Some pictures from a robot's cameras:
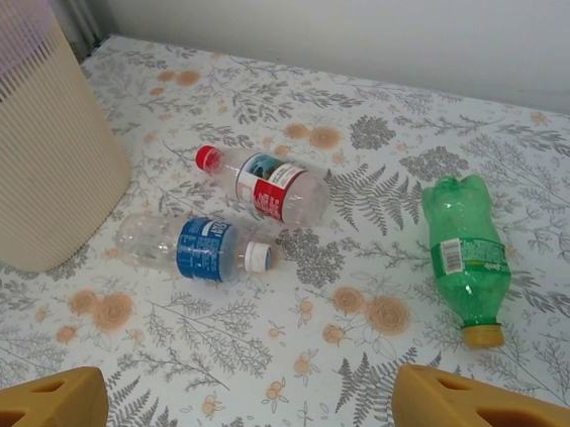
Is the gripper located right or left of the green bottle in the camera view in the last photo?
left
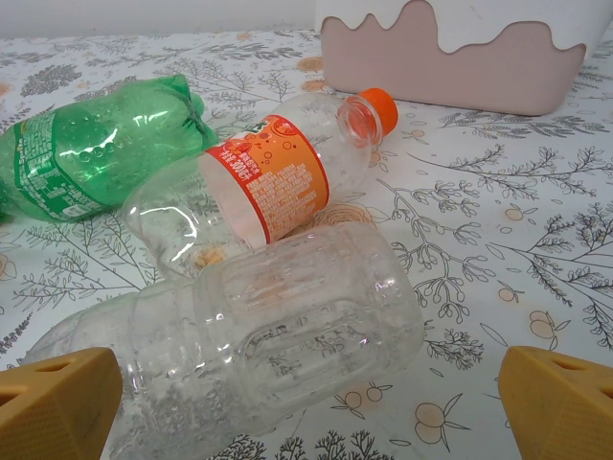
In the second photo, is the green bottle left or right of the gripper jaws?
left
